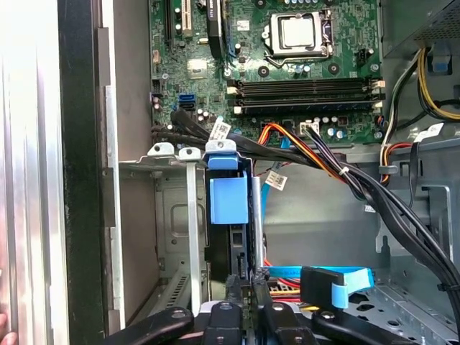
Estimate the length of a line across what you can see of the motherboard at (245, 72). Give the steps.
True span ≈ 24.7 cm
Edges: (151, 72), (380, 72)
Span in pixels = 380 - 151 = 229 px
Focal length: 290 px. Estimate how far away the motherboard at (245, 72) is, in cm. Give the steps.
Distance = focal length × true span / span in pixels = 290 × 24.7 / 229 = 31.3 cm
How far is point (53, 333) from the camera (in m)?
0.322
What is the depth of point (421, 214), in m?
0.304
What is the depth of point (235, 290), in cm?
14.0
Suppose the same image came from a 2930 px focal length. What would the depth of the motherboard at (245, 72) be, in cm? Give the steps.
Distance = focal length × true span / span in pixels = 2930 × 24.7 / 229 = 316.0 cm
